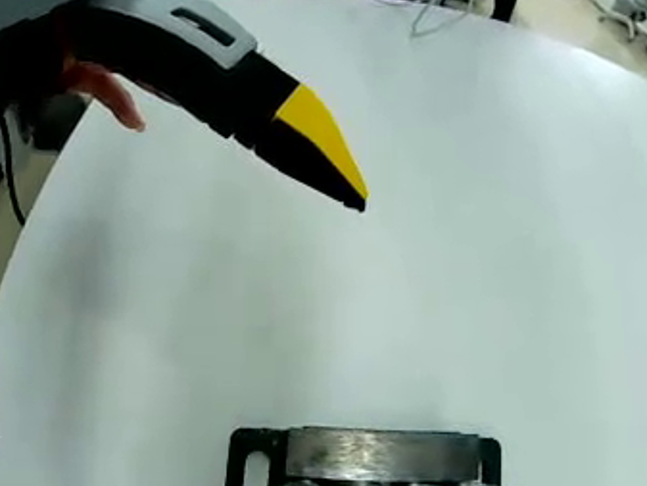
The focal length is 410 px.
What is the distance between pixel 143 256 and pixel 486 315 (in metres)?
0.213

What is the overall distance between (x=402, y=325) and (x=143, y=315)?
0.148 m

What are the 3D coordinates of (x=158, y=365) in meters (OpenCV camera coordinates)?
(-0.089, 0.064, 0.199)

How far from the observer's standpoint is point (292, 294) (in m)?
0.227

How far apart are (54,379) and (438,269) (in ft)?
0.785

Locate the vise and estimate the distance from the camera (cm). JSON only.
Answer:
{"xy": [365, 460], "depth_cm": 14.1}

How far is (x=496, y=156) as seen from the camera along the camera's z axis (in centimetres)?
30.5

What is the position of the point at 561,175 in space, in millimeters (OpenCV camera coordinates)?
(201, -65, 302)

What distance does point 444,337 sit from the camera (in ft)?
0.716

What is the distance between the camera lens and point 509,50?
16.54 inches

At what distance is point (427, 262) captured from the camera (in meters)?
0.244

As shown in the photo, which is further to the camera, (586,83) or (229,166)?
(586,83)

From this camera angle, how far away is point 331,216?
25.9cm

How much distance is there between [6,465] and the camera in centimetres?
15.5

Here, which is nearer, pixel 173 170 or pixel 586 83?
pixel 173 170

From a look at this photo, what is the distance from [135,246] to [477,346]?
21.6cm

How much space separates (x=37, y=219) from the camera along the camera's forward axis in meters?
0.250

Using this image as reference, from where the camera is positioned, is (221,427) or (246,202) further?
(246,202)
